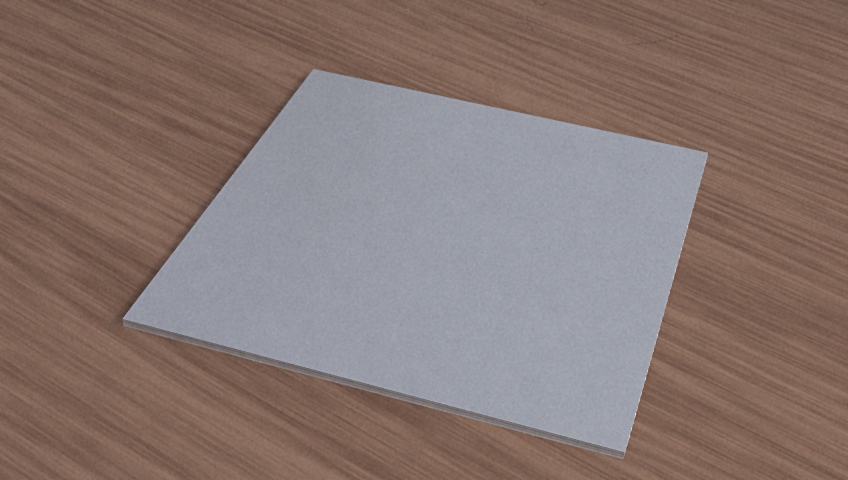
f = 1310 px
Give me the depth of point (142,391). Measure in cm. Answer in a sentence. The camera is 25.3 cm from point (142,391).
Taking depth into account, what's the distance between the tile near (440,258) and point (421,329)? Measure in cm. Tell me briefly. approx 2.3 cm
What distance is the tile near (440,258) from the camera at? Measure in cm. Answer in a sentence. The depth is 28.4 cm.
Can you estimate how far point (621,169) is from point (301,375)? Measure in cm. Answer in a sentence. It comes to 10.0 cm.
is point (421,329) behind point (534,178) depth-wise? no
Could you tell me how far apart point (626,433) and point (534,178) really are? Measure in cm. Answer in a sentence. It comes to 8.1 cm.
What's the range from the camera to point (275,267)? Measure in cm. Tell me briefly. Roughly 28.0 cm from the viewpoint.
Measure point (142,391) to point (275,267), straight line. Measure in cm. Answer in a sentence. They're about 4.2 cm apart.
